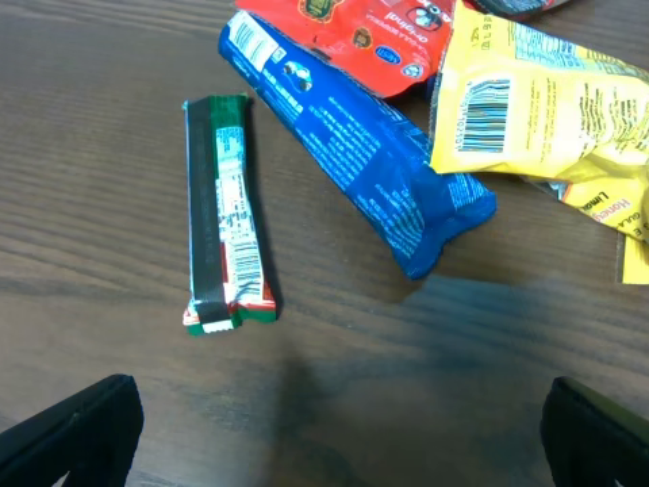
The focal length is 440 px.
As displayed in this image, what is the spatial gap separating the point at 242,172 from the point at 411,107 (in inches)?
4.19

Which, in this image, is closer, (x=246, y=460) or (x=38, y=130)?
(x=246, y=460)

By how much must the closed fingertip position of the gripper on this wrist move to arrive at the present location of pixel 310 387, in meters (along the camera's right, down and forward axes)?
(-0.008, 0.024, 0.083)

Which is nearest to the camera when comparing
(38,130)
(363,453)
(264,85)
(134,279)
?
(363,453)

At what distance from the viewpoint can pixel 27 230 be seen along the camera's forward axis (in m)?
0.222

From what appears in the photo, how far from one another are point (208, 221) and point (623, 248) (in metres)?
0.197

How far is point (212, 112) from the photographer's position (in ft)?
0.793

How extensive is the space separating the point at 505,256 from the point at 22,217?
9.48 inches

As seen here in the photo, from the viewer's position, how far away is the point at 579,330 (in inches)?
7.29

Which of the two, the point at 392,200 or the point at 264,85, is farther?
the point at 264,85

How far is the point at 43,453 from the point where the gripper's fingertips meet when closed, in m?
0.053

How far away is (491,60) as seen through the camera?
19.5 centimetres

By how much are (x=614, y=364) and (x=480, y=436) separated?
66 millimetres

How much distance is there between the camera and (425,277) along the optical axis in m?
0.200

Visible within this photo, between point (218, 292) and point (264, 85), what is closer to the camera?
point (218, 292)

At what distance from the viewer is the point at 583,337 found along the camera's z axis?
0.184 meters

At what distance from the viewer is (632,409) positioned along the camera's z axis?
169 millimetres

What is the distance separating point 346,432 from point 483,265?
0.096 meters

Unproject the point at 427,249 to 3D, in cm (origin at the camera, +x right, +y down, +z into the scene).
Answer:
(4.5, 0.3, 19.2)

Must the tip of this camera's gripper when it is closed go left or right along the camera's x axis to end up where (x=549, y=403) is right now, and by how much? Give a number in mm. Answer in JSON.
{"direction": "right", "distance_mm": 46}

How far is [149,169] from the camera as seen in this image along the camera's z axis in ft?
0.785

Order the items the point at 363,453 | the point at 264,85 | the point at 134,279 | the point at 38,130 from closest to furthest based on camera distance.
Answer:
1. the point at 363,453
2. the point at 134,279
3. the point at 264,85
4. the point at 38,130

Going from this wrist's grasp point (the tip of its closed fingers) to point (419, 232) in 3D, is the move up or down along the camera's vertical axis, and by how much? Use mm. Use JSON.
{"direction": "up", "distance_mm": 39}

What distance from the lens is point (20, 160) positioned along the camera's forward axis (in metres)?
0.246

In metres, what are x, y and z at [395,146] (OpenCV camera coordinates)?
(0.030, -0.041, 0.187)

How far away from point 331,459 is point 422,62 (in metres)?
0.177

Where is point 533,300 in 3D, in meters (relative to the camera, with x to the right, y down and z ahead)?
(0.094, 0.026, 0.193)
